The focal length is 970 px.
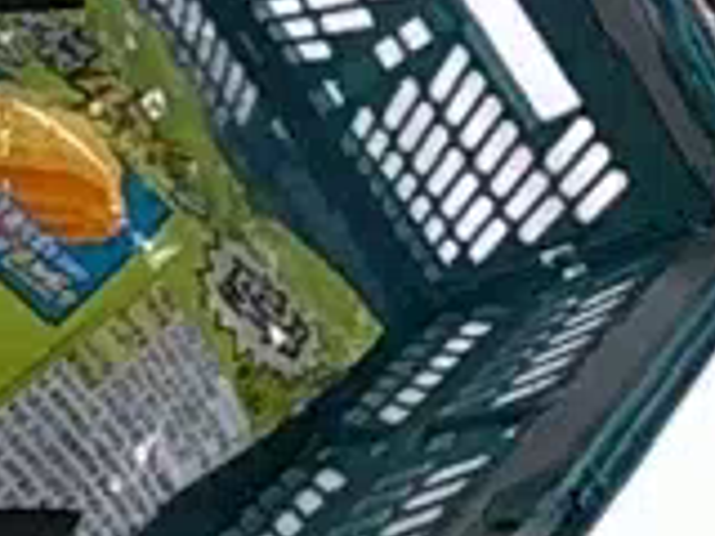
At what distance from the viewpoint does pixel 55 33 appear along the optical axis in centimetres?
29.2

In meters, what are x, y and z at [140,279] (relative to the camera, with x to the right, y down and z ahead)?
(-0.060, 0.003, 0.278)

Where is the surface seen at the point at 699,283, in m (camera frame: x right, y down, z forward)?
(0.084, 0.004, 0.233)

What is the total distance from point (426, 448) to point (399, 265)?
0.357ft

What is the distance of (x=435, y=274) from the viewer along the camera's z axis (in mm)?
355

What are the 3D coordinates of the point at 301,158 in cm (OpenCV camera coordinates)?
(-2.0, -4.1, 36.5)

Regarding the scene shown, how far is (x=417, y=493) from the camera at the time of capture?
0.786ft

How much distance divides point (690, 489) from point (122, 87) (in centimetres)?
30.6

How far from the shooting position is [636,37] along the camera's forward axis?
0.808 ft

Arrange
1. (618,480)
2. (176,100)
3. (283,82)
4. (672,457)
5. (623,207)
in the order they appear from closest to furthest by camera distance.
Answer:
(618,480), (623,207), (176,100), (283,82), (672,457)

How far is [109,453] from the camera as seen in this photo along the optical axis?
26.5cm

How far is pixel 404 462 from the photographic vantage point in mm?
264

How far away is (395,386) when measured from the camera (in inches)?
12.72

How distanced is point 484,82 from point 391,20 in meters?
0.039

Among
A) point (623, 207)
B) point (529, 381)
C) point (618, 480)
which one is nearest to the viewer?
point (618, 480)

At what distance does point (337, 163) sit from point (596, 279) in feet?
0.372

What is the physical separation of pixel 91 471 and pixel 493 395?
0.355 ft

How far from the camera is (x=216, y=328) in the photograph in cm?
28.8

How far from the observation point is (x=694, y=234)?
0.264 meters

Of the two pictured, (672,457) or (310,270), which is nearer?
(310,270)

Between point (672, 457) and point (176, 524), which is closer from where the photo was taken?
point (176, 524)

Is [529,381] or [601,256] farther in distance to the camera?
[601,256]

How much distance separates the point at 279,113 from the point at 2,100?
0.118 metres
